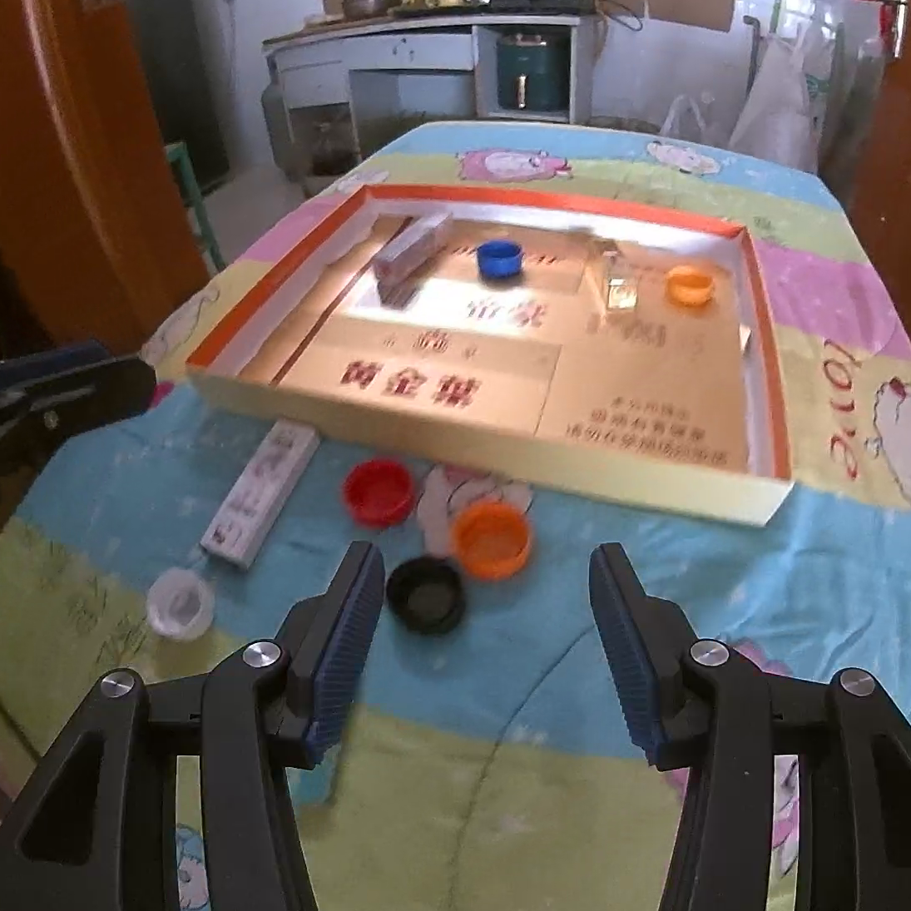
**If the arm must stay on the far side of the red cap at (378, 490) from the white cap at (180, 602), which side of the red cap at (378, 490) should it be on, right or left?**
Right.

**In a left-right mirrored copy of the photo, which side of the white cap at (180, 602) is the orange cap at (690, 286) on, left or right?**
Left.

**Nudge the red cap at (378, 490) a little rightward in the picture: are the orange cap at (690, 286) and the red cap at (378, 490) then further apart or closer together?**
Closer together.

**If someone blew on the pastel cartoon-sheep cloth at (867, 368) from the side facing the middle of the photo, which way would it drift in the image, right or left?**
Right.

